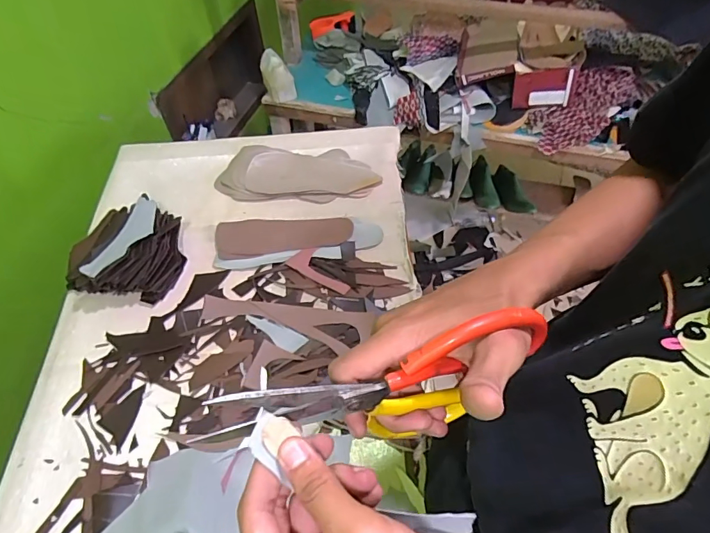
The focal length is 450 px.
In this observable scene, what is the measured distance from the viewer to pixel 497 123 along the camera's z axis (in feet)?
3.719

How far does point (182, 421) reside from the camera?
2.060ft

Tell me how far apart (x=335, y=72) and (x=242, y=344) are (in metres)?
0.891

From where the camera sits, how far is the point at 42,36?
1.374m

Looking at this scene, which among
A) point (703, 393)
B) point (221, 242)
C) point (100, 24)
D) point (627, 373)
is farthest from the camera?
point (100, 24)

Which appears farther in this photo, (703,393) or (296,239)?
(296,239)

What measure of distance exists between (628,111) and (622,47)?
0.296m

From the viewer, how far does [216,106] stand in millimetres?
1741

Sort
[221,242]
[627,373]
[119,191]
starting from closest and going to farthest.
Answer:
[627,373] → [221,242] → [119,191]

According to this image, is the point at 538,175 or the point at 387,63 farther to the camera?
the point at 538,175

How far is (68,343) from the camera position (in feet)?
2.292

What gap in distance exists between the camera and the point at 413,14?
51.78 inches

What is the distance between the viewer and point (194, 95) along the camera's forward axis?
1614mm

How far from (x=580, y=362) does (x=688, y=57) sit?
1.289 metres

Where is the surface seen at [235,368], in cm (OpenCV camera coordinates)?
(-18.1, 15.3, 67.1)

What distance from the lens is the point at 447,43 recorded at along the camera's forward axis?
1.212 m

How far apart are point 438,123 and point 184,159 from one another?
2.028 ft

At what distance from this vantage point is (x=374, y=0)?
1.061 m

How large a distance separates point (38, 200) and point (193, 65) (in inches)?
28.21

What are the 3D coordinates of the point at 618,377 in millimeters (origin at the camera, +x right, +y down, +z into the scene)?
(147, 62, 257)

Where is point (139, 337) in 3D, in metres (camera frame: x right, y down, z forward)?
(-0.346, 0.113, 0.707)

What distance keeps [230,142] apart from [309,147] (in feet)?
0.571

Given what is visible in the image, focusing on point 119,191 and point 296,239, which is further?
point 119,191
